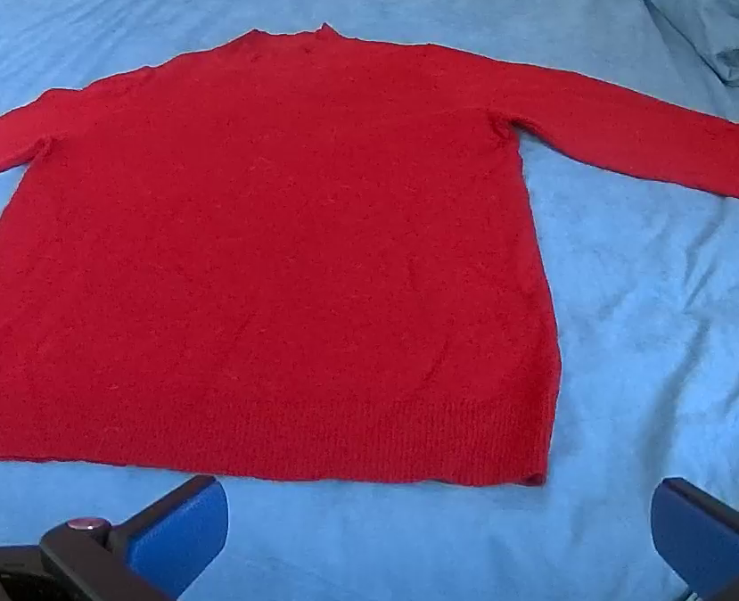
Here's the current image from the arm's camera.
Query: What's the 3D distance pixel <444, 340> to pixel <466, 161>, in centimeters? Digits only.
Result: 19.5
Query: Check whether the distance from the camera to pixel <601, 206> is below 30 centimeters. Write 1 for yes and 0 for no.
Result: 0
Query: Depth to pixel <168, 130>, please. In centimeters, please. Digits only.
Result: 60.0
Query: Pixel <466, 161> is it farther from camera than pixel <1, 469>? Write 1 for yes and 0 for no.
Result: 1
